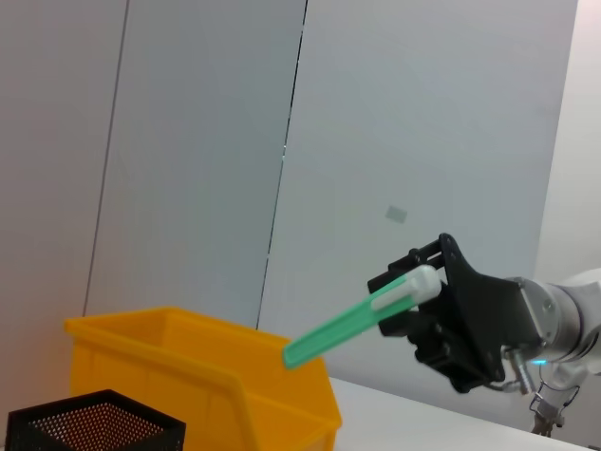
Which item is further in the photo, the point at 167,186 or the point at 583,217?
the point at 583,217

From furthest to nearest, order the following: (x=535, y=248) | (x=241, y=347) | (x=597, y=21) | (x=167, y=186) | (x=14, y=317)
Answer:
1. (x=597, y=21)
2. (x=535, y=248)
3. (x=167, y=186)
4. (x=241, y=347)
5. (x=14, y=317)

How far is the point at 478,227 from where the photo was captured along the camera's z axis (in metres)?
0.86

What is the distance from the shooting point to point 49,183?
52.2cm

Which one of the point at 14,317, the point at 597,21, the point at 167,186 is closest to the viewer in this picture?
the point at 14,317

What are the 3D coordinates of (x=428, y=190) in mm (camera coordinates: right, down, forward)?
(195, -54, 885)

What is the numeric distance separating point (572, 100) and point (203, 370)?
2.18 meters

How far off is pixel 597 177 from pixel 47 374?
2164mm

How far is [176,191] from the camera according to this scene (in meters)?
0.69

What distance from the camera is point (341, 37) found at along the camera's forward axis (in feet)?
3.07

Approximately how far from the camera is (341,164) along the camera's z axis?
93.0 cm

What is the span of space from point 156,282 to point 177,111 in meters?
0.20

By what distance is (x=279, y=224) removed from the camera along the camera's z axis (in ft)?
3.16

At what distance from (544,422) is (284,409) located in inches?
69.12

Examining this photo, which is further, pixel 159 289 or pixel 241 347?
pixel 159 289

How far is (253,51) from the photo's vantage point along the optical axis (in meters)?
0.81

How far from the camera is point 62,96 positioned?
520mm

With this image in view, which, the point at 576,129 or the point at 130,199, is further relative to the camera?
the point at 576,129

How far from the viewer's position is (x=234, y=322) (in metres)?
0.89

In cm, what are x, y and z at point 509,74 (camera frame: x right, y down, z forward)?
(30.4, -22.0, 85.3)

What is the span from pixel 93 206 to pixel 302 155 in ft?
1.45

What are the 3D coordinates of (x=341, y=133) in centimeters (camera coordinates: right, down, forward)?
(6.6, -14.8, 93.1)

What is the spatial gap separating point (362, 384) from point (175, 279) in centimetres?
36.4
